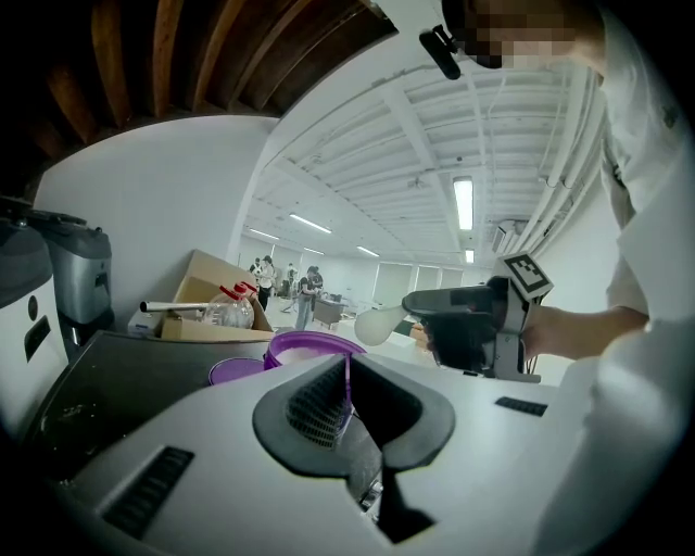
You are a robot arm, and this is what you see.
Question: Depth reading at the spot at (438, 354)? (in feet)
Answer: 0.6 ft.

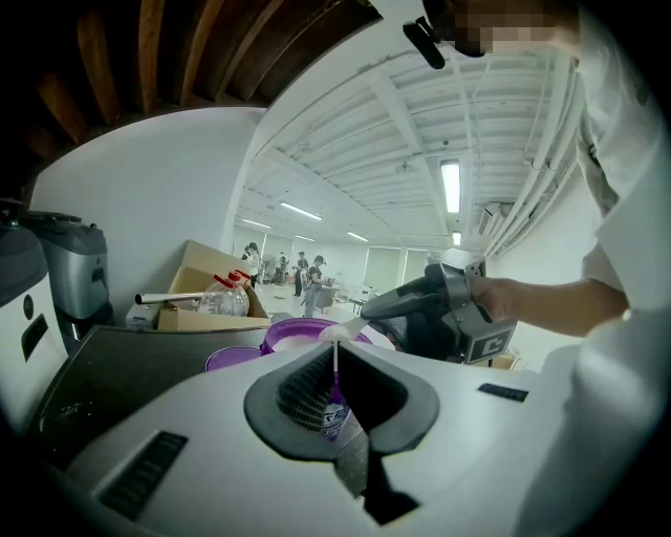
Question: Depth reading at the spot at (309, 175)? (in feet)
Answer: 7.8 ft.

